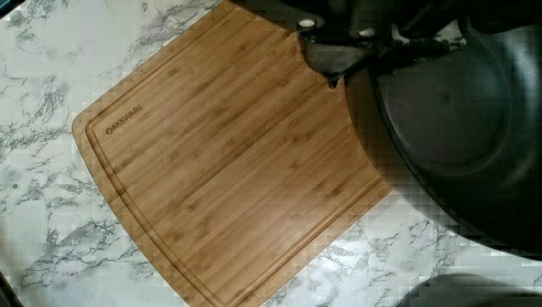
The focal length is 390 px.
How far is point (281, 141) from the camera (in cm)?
44.0
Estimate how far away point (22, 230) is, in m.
0.457
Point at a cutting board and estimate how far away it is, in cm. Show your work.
Pixel: (223, 173)
Opposite edges: (153, 55), (313, 258)
Span in pixels = √((313 − 153)² + (258 − 55)²) = 258 px
Real span ≈ 30.1 cm
Depth = focal length × real span ÷ span in pixels = 390 × 30.1 ÷ 258 = 45.5 cm
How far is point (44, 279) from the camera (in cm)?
44.4
